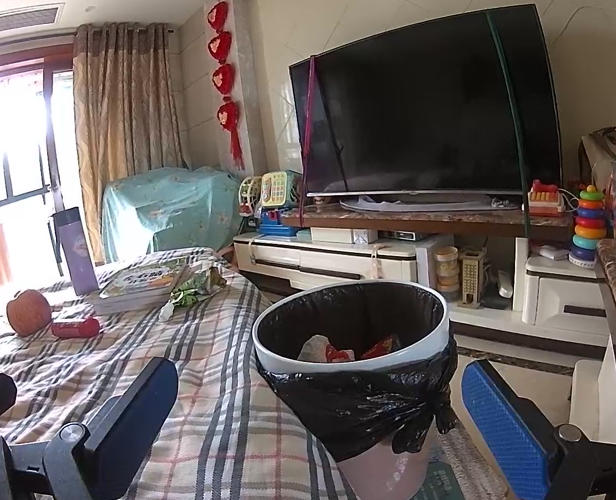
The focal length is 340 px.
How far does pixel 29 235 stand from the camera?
113.37 inches

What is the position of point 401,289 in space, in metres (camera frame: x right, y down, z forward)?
(0.113, 0.047, 0.402)

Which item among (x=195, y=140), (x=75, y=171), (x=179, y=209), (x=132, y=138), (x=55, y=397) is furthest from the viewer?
(x=195, y=140)

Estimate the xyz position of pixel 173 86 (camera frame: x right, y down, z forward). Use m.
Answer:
(-1.204, -1.468, 2.637)

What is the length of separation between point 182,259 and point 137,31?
2.763 m

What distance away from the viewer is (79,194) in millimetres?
2213

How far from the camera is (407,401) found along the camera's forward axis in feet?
0.797

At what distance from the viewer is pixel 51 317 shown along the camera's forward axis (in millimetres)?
509

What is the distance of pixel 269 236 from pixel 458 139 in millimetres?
1089

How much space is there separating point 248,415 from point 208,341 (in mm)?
156

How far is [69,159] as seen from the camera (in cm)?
214.2

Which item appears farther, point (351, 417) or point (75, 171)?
point (75, 171)

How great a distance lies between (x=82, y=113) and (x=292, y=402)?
9.042ft

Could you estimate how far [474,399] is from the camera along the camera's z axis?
9.4 cm

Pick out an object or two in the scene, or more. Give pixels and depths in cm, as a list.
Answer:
- black liner [357, 403]: 24.0 cm

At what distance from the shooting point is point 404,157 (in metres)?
1.338

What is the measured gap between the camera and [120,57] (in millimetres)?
2185

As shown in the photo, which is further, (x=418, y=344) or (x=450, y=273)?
(x=450, y=273)
